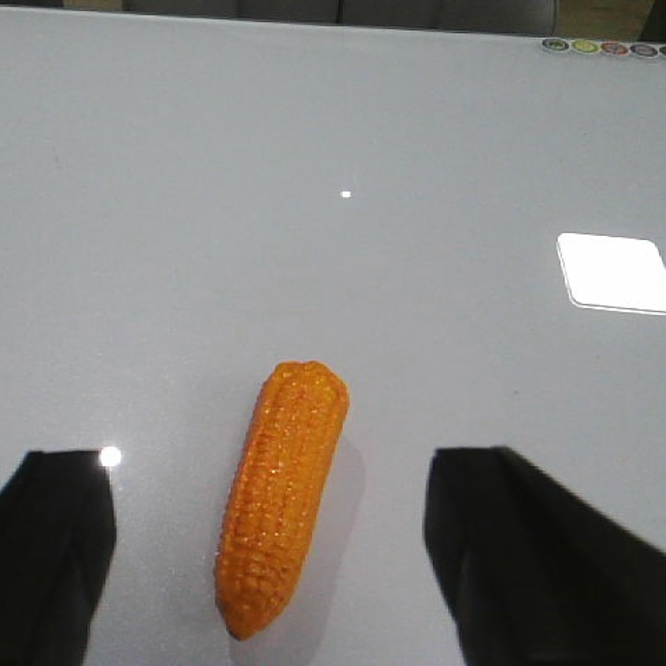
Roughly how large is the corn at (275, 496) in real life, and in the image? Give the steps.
Physical span: about 13.2 cm
Edges: (237, 636), (313, 362)
Span in pixels = sqrt((313 - 237)^2 + (636 - 362)^2) = 284 px
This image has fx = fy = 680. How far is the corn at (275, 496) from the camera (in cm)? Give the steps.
Distance from the camera = focal length * physical span / span in pixels = 680 * 13.2 / 284 = 31.6 cm
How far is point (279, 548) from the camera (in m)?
0.29
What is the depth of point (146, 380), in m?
0.40
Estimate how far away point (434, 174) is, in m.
0.54
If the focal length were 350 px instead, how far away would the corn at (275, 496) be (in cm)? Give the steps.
Distance from the camera = focal length * physical span / span in pixels = 350 * 13.2 / 284 = 16.3 cm
